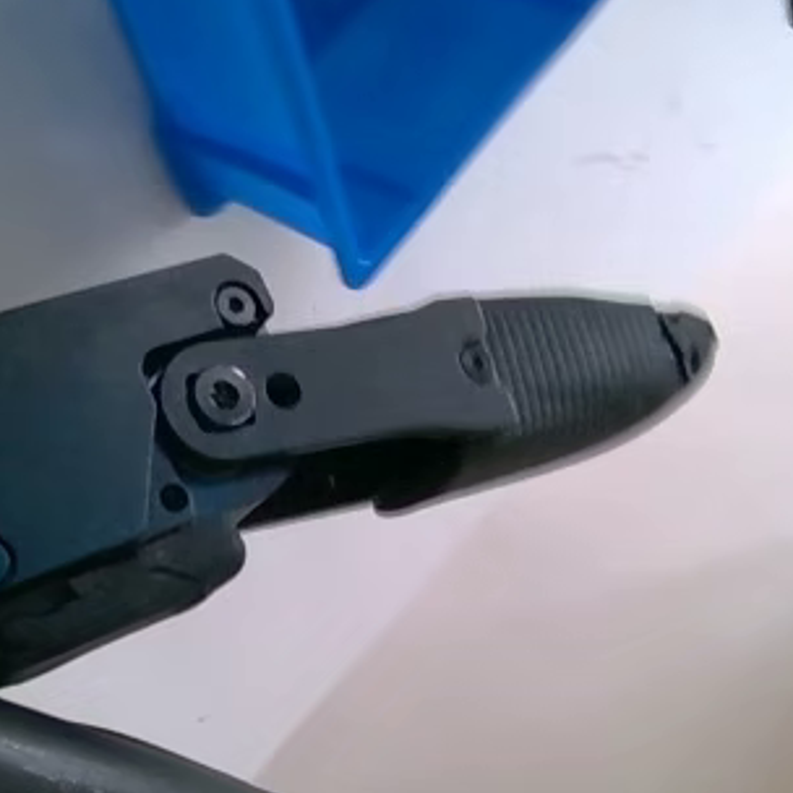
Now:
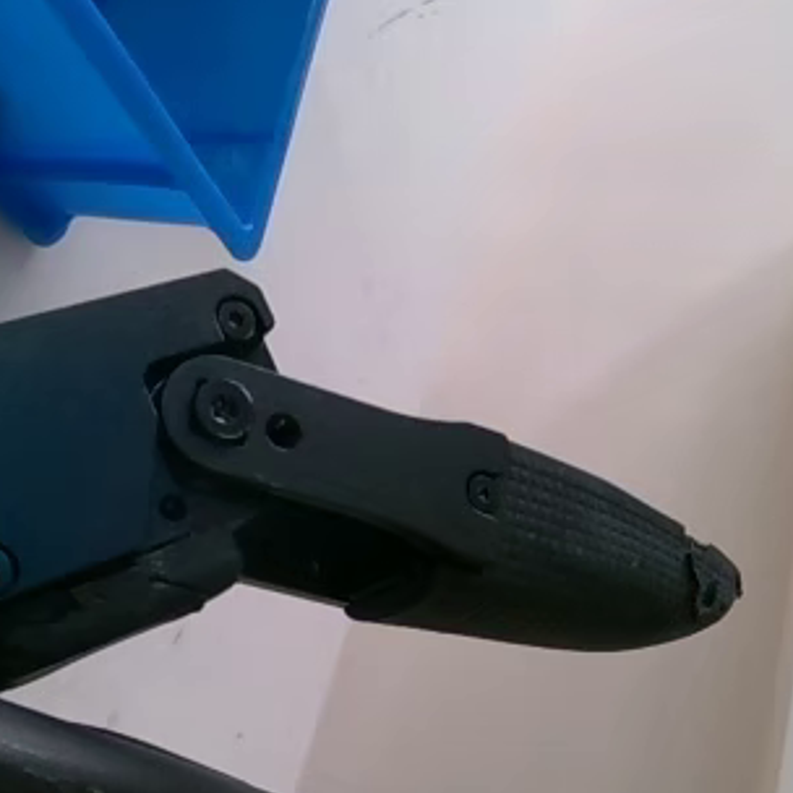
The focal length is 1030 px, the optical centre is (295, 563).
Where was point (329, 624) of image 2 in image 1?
[329, 666]
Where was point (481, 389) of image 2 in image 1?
[567, 526]
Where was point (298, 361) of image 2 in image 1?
hidden
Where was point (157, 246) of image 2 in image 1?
[291, 254]
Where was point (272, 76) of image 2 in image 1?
[440, 147]
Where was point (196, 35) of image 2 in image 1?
[393, 91]
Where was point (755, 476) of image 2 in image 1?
[790, 705]
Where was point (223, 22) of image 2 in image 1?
[419, 88]
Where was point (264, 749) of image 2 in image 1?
[221, 749]
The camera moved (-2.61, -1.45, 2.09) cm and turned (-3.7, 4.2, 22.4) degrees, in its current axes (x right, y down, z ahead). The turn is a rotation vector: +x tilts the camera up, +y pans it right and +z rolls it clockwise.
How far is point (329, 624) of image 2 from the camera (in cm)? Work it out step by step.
In image 1: (329, 666)
Lens distortion: small
With the camera's turn undone = (329, 666) rotated by (3.7, -4.2, -22.4) degrees = (279, 595)
Shift in x = 279 - 329 = -50 px
Pixels from centre = 279 - 295 = -16 px
Depth = (focal length * move right - pixels from centre * move ahead) / shift = (1030 * (-2.61) - (-16) * 2.09) / (-50) = (-2688.3 - (-33.44)) / (-50) = -2654.86 / (-50) = 53.1 cm
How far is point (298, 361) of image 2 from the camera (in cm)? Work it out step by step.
In image 1: hidden, so can't triangulate
Estimated depth ≈ 46.9 cm
